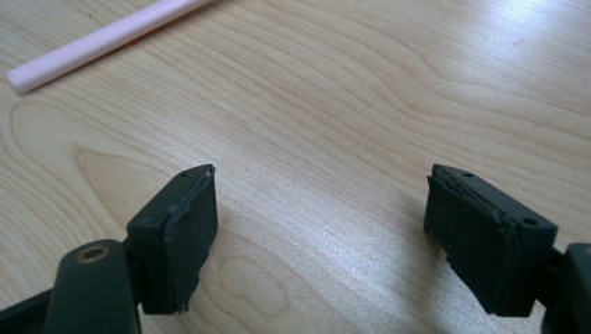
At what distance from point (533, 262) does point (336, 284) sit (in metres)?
0.052

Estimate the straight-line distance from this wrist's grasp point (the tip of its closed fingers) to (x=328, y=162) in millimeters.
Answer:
12

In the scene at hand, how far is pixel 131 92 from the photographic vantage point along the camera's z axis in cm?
13.6

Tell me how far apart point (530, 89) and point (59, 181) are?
0.659 feet

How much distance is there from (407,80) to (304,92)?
48 mm

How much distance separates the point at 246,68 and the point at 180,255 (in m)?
0.101

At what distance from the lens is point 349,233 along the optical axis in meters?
0.104

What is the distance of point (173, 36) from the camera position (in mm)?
154

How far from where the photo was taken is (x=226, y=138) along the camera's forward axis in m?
0.123

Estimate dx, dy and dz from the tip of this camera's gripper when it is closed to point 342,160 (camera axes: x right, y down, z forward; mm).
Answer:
(10, -11, 5)

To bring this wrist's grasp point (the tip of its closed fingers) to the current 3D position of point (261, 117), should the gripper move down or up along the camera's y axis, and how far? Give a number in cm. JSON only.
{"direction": "up", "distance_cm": 2.9}

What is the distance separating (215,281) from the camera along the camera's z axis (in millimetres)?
96

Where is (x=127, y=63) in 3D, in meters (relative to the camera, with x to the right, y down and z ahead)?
(-0.080, -0.051, 0.145)

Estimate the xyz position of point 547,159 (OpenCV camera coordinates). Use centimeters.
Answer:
(9.9, -0.3, 11.7)

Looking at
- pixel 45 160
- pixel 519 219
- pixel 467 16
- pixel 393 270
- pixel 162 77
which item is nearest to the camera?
pixel 519 219

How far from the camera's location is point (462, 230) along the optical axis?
7.5 centimetres

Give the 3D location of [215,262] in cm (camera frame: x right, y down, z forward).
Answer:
(-2.6, 3.1, 9.9)

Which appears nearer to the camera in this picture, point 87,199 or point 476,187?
point 476,187

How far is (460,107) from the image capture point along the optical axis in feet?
0.426

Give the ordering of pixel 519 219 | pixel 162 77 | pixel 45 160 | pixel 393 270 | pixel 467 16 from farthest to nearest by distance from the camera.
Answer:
1. pixel 467 16
2. pixel 162 77
3. pixel 45 160
4. pixel 393 270
5. pixel 519 219

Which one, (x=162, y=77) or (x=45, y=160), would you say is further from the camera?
(x=162, y=77)

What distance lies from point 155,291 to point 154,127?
81 millimetres

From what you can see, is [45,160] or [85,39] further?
[85,39]

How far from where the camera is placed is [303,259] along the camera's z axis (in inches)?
3.91

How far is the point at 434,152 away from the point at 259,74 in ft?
0.273

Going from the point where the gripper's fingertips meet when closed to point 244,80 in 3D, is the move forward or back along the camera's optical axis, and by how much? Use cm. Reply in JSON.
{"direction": "forward", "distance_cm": 2.6}

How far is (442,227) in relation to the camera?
0.271 feet
